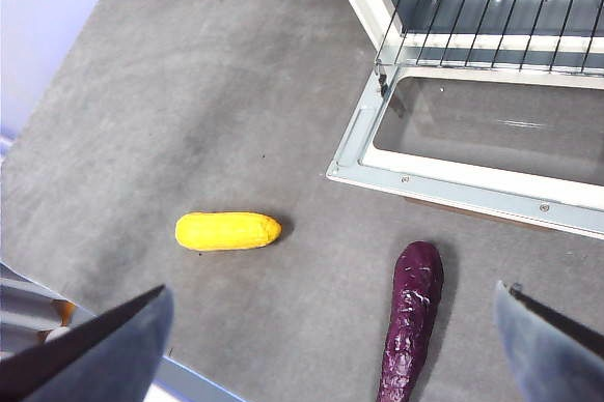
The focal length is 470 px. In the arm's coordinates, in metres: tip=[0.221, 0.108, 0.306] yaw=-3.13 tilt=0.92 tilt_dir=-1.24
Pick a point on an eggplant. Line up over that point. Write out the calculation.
Eggplant: pixel (418, 268)
Going straight down, the gripper lands at: (476, 400)
Offset right in the image ≈ -0.029 m
Offset up in the image ≈ 0.098 m
Image right, in the arm's axes = (cos(yaw), sin(yaw)) = (cos(-3.13), sin(-3.13)) = (-1.000, -0.012)
Image up, in the arm's axes = (-sin(yaw), cos(yaw)) = (0.012, -1.000)
Move = offset right × image right + offset up × image up = -0.029 × (-1.000, -0.012) + 0.098 × (0.012, -1.000) = (0.030, -0.098) m
Target = tip + move = (0.221, 0.108) + (0.030, -0.098) = (0.251, 0.010) m
Length of the move = √(0.030² + (-0.098)²) = 0.102 m
Lined up before the move (within 0.02 m)? 0.102 ≥ 0.02, so no
